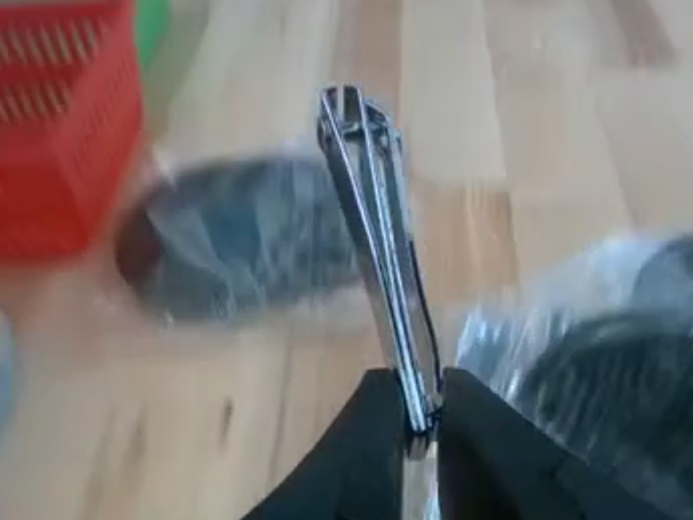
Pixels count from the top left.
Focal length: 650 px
front-most of the surface at (149,436), the surface at (583,65): The surface at (149,436)
straight-line distance the surface at (149,436) to the surface at (354,191): 0.116 m
the surface at (587,356) observed depth: 0.179 m
the surface at (685,15) observed depth: 0.329 m
depth reading for the surface at (354,191): 0.124 m
the surface at (119,402) z-depth: 0.205 m
the surface at (384,510) to the surface at (583,65) dist: 0.294 m
spatial distance the surface at (587,356) to the surface at (685,15): 0.238 m
